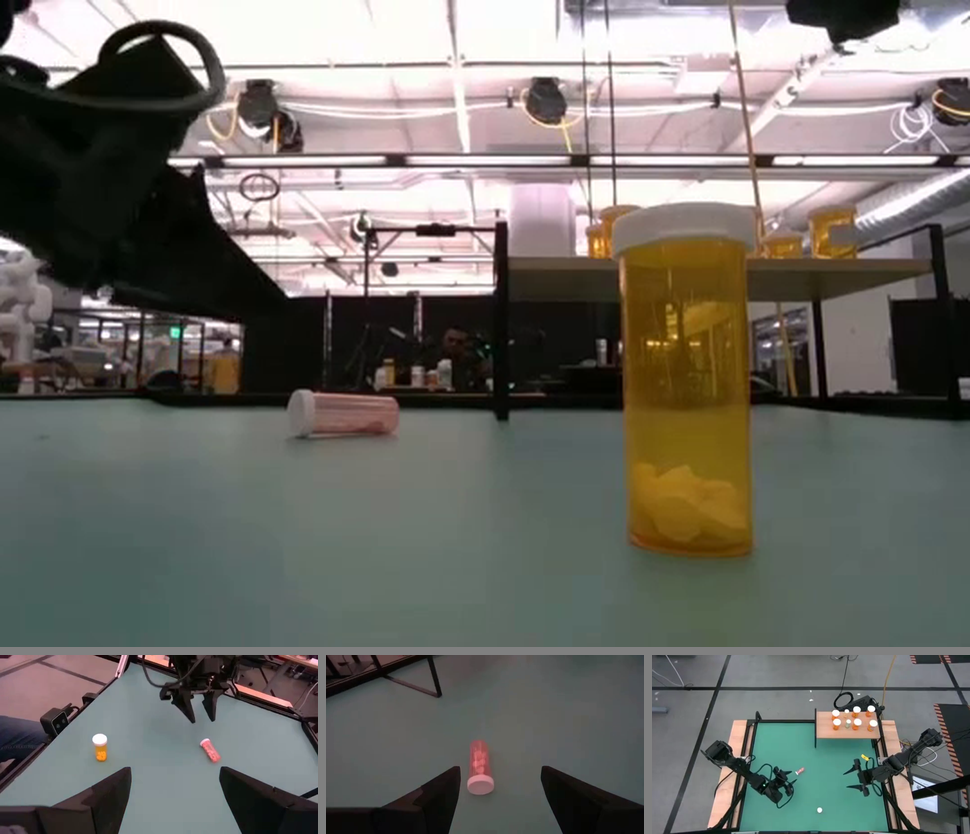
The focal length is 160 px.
Measured along the approach axis, the fingertips are short of the orange bottle at (x=99, y=748) by 0.192 m.
The left/right displacement of the orange bottle at (x=99, y=748) relative to the tool tip is 0.126 m to the left.
